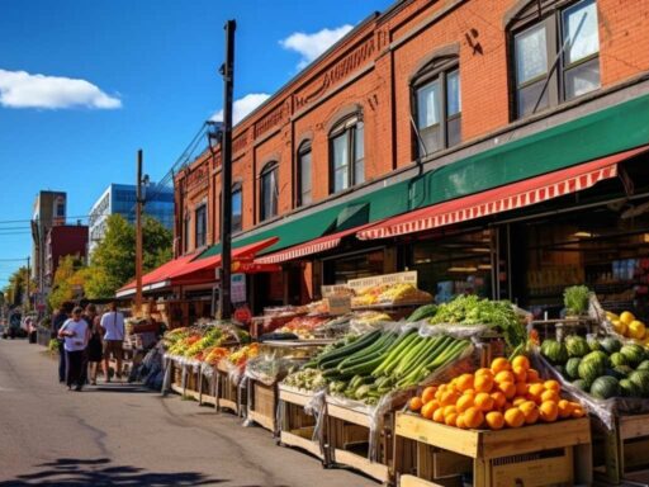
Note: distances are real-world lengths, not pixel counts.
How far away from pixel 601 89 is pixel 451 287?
5.34m

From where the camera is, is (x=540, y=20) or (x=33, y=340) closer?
(x=540, y=20)

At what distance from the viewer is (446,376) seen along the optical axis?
6424 mm

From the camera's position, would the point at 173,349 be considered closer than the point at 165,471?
No

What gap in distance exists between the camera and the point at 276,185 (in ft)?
75.0

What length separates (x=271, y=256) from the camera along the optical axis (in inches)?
689

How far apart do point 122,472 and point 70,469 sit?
60 centimetres

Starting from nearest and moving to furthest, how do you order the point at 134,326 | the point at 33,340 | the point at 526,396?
the point at 526,396, the point at 134,326, the point at 33,340

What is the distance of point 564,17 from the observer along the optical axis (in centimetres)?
1115

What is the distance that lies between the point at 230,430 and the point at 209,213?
20568 millimetres

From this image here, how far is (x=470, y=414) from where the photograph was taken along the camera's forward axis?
17.3 ft

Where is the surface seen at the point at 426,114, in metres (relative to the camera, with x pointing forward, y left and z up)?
(15.01, -2.18, 2.75)

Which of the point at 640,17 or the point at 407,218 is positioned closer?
the point at 640,17

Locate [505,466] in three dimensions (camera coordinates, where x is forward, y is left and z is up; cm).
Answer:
(527, -137, -169)

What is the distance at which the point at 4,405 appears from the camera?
1259 cm

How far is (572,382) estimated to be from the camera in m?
6.22

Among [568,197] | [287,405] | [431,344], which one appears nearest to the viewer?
[431,344]

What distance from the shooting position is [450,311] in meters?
7.40

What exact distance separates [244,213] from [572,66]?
54.1 feet

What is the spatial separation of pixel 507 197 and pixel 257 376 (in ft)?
13.5

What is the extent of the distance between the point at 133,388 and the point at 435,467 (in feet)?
37.6

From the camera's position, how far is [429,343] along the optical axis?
7065 millimetres

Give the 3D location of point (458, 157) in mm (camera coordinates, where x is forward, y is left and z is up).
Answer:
(13332, -2549, 1633)
